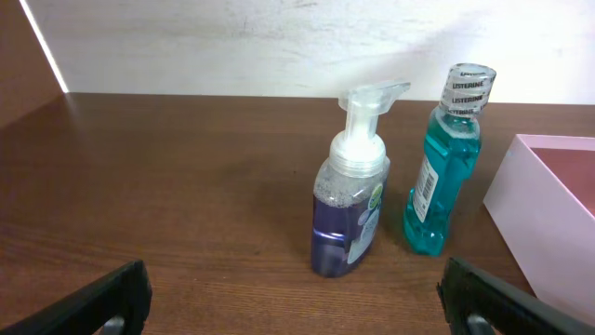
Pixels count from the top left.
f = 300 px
the surface at x=344, y=118–the surface at x=575, y=101 distance ... 457 millimetres.
the surface at x=75, y=87–the surface at x=423, y=169 distance ... 727 millimetres.
the surface at x=417, y=101–the surface at x=253, y=258 distance ... 467 millimetres.
camera range to the surface at x=253, y=258 ... 297 millimetres.
